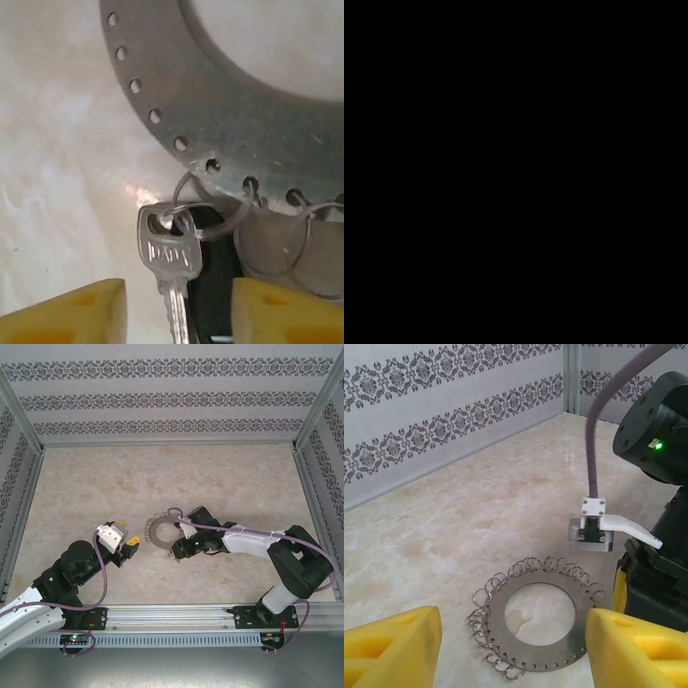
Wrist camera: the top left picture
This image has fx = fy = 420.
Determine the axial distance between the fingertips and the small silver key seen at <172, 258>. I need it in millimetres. Approx. 21 millimetres.
